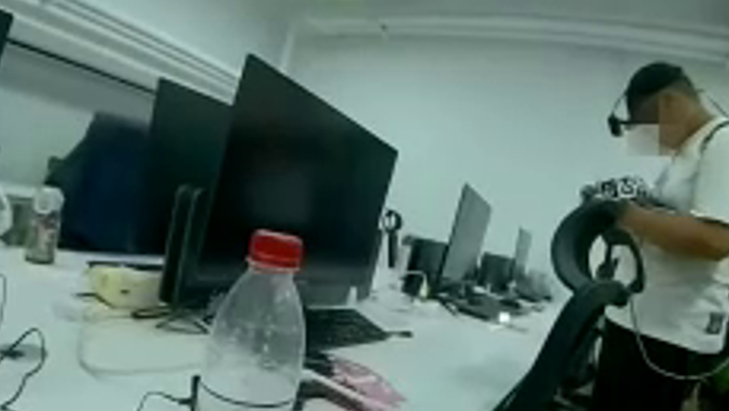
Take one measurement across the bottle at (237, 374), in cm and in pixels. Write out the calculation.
Physical size ≈ 6.0 cm
Opposite edges: (204, 367), (298, 387)
Size in the image = √((298 − 204)² + (387 − 367)²) = 96 px
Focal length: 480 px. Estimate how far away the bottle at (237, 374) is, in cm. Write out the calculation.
Depth = focal length × physical size ÷ size in the image = 480 × 6.0 ÷ 96 = 30.0 cm
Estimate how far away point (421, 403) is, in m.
0.736
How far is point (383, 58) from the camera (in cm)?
405.0
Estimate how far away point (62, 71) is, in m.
2.964
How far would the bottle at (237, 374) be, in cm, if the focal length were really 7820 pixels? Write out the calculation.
Depth = focal length × physical size ÷ size in the image = 7820 × 6.0 ÷ 96 = 488.8 cm
